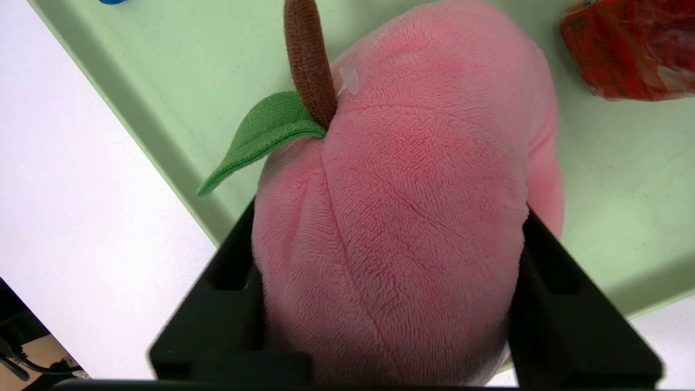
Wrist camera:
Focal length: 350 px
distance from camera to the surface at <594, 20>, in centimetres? The camera is 10.4 centimetres from the surface at <594, 20>.
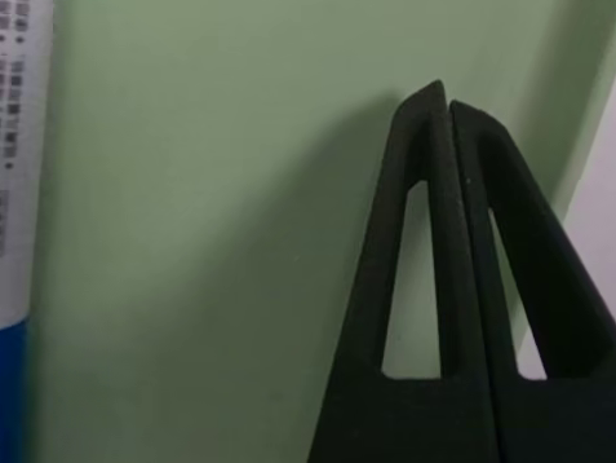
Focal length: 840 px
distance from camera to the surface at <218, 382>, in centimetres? The camera is 13.9 centimetres from the surface at <218, 382>.
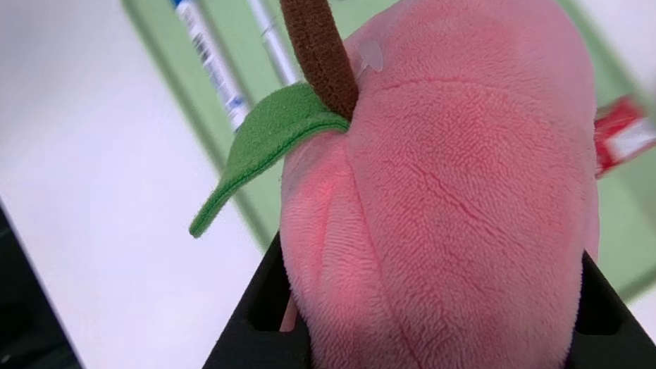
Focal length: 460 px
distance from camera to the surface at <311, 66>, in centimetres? The camera is 9.2 centimetres from the surface at <311, 66>.
